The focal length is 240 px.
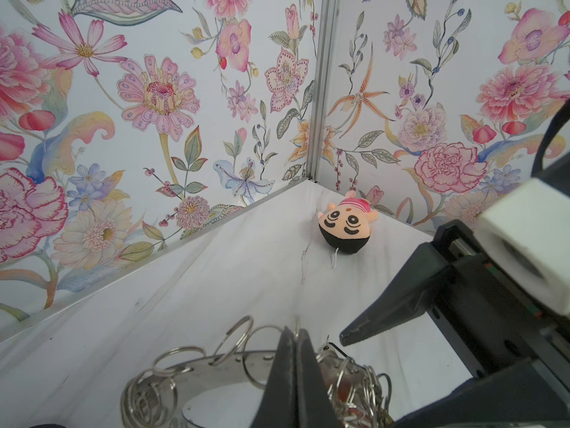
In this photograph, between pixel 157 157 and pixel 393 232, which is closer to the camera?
pixel 157 157

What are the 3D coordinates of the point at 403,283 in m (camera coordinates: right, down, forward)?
(0.073, 0.039, 0.146)

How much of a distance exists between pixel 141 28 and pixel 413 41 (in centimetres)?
59.2

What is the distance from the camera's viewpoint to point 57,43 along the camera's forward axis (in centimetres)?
35.0

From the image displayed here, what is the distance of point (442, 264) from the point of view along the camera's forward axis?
0.141m

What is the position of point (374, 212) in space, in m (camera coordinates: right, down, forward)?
(0.223, -0.005, 0.589)

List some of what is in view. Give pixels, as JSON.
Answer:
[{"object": "flat grey loop-fringed metal keyring", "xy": [216, 365]}]

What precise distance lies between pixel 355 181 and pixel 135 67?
2.159ft

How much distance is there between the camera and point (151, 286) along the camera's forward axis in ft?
1.569

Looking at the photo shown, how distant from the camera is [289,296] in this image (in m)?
0.469

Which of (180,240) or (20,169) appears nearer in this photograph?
(20,169)

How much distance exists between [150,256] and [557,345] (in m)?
0.629

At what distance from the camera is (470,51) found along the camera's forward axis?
506 millimetres

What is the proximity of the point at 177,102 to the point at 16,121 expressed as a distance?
0.776 ft

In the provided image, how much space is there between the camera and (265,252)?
56.1 centimetres

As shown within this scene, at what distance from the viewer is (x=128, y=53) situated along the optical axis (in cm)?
41.1

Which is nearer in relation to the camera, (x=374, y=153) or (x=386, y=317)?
(x=386, y=317)

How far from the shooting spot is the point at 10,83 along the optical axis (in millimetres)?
335
